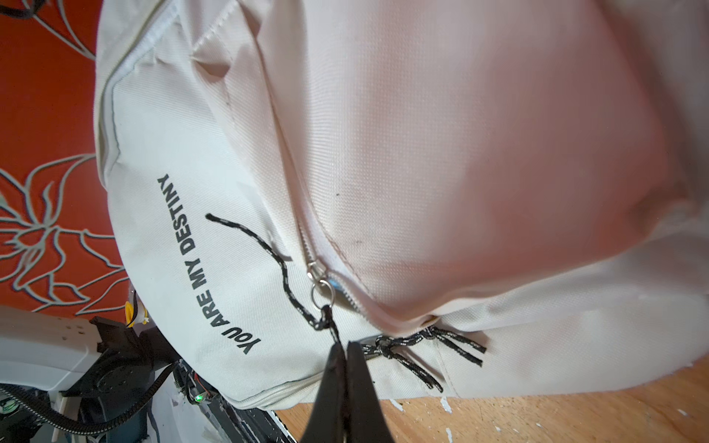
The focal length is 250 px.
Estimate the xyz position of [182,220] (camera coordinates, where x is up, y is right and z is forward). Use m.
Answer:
(-0.002, -0.136, 0.204)

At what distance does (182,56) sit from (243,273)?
140 mm

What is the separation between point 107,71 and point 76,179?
1.617 feet

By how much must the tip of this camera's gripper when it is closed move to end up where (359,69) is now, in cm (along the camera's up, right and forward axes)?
(10.7, 0.5, 0.7)

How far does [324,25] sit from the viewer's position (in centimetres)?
10.6

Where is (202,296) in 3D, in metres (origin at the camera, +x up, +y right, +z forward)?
(-0.062, -0.122, 0.209)

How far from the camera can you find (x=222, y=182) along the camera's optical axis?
0.176 m

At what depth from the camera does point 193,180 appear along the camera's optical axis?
0.189 metres

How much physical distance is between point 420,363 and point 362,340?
2.27 inches

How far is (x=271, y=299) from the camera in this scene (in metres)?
0.187

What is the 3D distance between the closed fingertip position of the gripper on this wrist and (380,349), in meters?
0.099

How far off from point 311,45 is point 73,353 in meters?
0.417

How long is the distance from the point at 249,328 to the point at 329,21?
20.0cm

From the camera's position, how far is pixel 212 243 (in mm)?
197

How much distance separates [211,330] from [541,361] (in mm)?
250

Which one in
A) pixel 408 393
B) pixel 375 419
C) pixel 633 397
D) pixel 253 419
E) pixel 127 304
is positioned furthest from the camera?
pixel 127 304

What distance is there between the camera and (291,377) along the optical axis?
0.704ft

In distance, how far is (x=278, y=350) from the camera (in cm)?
20.3

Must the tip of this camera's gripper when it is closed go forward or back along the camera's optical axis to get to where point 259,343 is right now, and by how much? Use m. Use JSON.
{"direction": "forward", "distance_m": 0.109}

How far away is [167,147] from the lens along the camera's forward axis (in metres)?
0.188

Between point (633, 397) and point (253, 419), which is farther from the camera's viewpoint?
point (253, 419)

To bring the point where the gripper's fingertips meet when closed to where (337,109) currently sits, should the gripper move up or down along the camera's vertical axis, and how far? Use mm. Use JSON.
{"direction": "up", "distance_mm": 94}

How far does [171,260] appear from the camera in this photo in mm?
218

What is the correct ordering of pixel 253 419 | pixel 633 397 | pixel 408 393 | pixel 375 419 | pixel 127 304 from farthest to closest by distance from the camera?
pixel 127 304
pixel 253 419
pixel 408 393
pixel 633 397
pixel 375 419

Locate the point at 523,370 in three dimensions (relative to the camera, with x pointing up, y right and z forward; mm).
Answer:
(-97, 119, 167)

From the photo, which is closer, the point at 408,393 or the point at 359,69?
the point at 359,69

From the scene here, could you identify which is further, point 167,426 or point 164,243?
point 167,426
